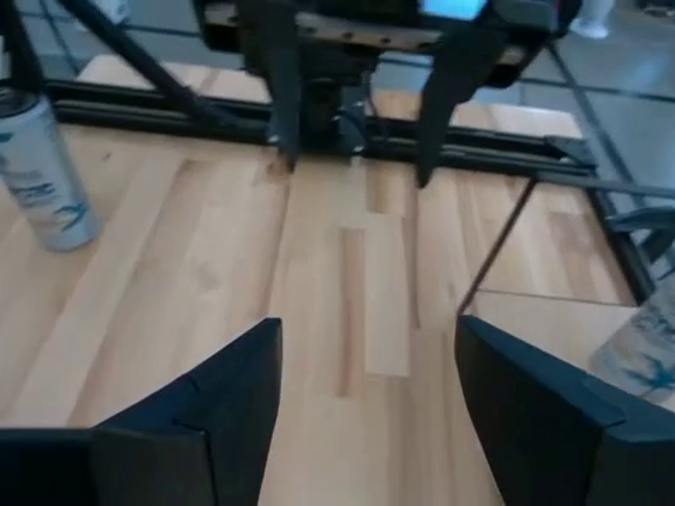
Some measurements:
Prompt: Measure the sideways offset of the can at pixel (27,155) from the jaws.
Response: Looks like 10.1 in left.

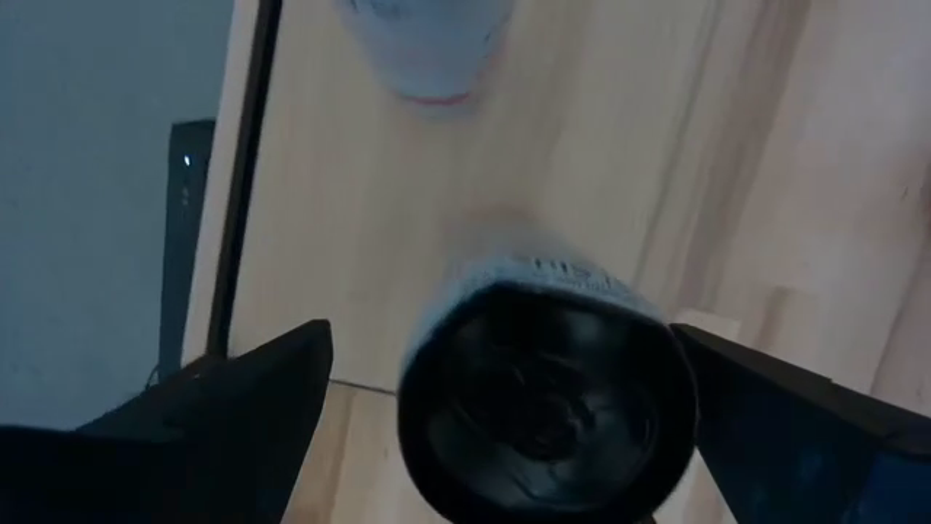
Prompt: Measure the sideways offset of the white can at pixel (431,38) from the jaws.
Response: Looks like 0.8 in left.

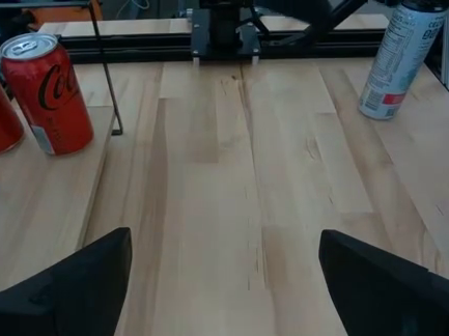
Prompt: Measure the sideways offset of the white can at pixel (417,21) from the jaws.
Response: Looks like 9.4 in right.

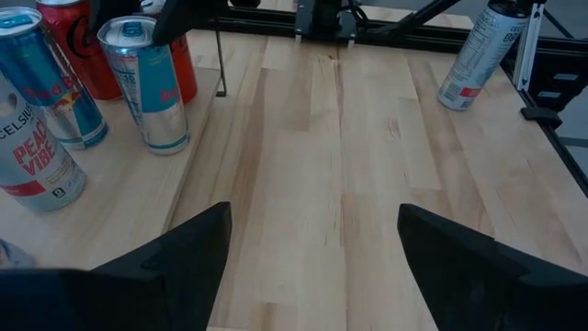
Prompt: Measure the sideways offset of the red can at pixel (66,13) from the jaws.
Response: Looks like 9.6 in left.

